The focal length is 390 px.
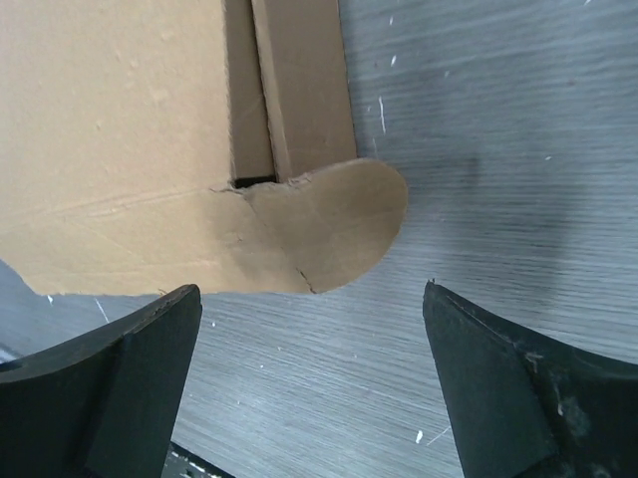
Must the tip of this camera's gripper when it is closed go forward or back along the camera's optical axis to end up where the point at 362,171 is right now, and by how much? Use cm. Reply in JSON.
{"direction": "back", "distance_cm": 3.4}

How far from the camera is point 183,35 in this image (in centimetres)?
14.7

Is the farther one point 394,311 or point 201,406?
point 201,406

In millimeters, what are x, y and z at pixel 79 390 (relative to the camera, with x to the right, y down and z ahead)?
(-45, 28, 74)

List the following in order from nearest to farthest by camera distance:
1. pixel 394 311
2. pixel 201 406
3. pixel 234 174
1. pixel 234 174
2. pixel 394 311
3. pixel 201 406

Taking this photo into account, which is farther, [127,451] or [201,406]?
[201,406]

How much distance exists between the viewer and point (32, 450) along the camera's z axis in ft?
0.211

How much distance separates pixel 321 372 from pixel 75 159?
0.180 metres

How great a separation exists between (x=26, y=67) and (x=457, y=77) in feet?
0.778

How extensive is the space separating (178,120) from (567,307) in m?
0.175

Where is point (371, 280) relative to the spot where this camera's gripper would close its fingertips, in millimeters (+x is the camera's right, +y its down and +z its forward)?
(33, 2, 61)

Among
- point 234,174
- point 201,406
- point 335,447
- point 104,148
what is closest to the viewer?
point 234,174

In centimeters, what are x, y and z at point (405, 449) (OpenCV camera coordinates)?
(5.1, 11.5, 21.7)

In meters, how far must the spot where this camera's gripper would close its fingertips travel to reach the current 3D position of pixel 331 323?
0.086

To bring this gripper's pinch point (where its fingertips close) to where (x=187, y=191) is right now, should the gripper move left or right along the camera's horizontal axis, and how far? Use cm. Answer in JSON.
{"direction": "left", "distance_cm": 4.6}

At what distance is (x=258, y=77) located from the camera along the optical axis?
147mm

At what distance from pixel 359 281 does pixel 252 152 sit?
0.101 m

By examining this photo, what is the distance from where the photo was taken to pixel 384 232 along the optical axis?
131 mm

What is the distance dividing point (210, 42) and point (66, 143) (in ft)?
0.363

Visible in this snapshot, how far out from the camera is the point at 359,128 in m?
0.199

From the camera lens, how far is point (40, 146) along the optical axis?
8.49 inches

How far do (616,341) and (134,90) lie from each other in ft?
0.735

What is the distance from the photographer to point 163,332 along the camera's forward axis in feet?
0.376

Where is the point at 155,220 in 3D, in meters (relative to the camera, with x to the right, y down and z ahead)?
(-0.069, -0.010, 0.170)

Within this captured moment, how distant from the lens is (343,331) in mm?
226

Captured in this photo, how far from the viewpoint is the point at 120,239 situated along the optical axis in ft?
0.631

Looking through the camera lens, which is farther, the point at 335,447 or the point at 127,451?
the point at 335,447
